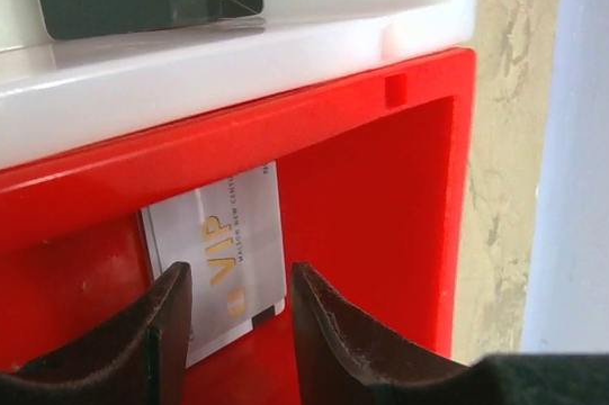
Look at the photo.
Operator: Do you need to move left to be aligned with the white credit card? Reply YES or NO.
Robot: YES
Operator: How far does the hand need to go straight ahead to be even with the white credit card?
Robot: 23mm.
